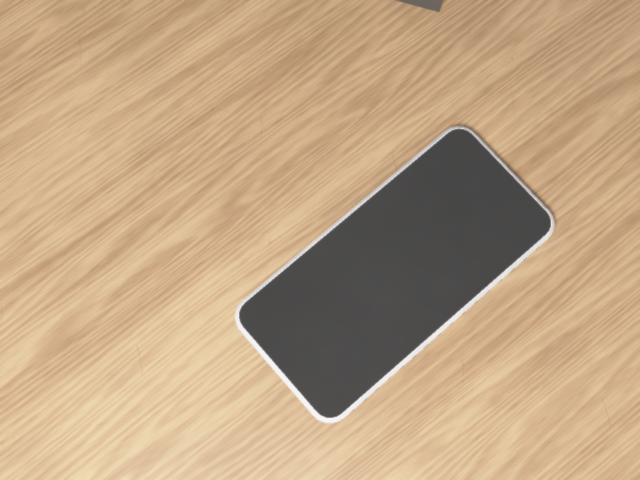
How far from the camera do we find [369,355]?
554mm

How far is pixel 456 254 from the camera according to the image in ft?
1.864

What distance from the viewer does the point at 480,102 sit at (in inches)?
23.57

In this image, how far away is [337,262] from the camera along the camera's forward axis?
0.566 meters

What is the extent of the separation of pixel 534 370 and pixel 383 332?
3.06 inches

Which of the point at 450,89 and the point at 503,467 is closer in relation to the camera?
the point at 503,467

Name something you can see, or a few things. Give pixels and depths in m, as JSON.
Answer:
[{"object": "phone", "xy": [393, 273], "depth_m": 0.565}]

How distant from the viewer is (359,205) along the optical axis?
575mm

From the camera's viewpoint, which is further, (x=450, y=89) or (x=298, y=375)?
(x=450, y=89)

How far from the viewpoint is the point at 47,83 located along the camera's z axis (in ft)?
1.965

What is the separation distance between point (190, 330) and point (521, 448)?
0.173m

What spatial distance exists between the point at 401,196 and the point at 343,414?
0.375 ft

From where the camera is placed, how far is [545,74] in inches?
23.76

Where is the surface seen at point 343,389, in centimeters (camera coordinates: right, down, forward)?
(1.1, 7.3, 54.9)

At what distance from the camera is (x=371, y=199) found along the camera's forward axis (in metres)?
0.575

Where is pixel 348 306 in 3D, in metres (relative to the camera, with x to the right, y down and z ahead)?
(0.014, 0.033, 0.560)

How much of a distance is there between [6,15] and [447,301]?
281mm
